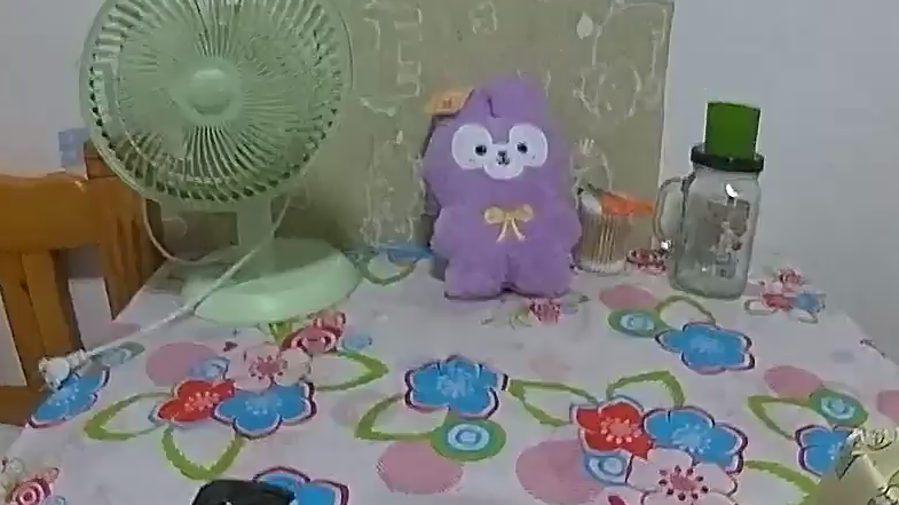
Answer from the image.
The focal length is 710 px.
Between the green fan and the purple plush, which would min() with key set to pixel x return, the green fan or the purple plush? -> the green fan
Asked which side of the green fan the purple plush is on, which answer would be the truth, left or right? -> right
